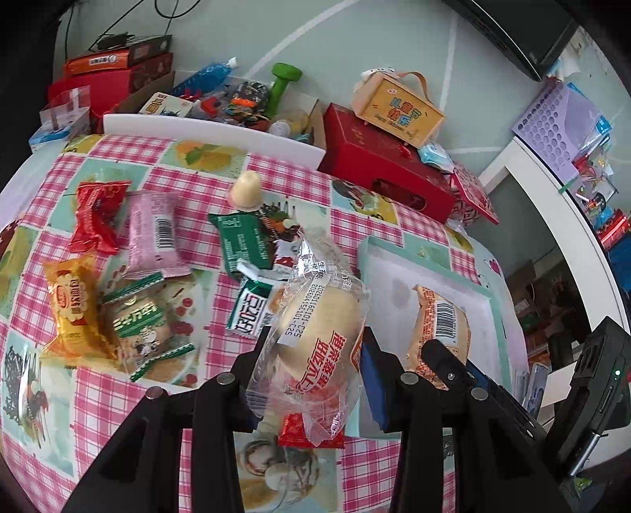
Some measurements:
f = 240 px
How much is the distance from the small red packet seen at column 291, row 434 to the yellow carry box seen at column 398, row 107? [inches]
25.3 inches
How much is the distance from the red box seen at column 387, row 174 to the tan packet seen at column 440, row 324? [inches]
14.8 inches
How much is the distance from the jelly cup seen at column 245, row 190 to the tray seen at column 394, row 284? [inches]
8.7 inches
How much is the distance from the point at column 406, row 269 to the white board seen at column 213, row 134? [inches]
14.0 inches
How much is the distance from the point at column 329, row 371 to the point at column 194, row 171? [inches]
11.4 inches
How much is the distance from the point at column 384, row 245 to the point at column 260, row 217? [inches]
6.3 inches
